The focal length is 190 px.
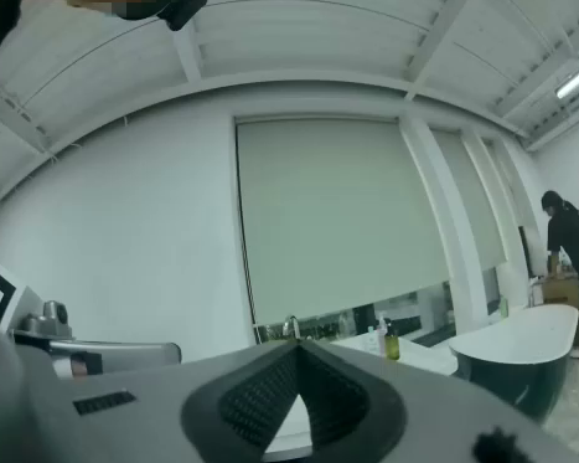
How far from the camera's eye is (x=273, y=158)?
1376 millimetres

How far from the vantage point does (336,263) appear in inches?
46.09

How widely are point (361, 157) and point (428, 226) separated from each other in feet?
2.617

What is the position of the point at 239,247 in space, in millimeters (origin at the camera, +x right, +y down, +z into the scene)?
(-298, 95, 1102)

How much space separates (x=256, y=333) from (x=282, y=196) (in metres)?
0.910

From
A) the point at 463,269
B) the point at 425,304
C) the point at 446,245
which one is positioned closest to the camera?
the point at 463,269

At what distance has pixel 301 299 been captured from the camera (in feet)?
3.598

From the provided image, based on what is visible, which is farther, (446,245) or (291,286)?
(446,245)

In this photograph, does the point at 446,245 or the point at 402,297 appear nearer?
the point at 446,245

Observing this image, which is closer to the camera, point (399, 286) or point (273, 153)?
point (399, 286)

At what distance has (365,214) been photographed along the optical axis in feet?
4.209

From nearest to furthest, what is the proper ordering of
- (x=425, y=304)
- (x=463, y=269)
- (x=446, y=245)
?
(x=463, y=269) → (x=446, y=245) → (x=425, y=304)

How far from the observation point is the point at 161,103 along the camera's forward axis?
130.5 centimetres

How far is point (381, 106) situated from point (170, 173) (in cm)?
185.6

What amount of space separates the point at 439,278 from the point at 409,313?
673 millimetres

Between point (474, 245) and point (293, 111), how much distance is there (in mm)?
1899

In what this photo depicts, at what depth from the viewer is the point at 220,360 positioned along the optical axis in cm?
7.9

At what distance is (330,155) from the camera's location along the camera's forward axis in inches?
55.66

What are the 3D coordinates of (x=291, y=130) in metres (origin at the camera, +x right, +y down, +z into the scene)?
(0.012, -0.839, 1.469)

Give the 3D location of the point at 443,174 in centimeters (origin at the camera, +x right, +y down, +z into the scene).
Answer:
(129.3, -51.2, 127.0)

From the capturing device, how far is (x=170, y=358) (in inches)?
4.85

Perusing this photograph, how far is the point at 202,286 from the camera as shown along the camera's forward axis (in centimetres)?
92.4

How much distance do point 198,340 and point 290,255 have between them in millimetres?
724
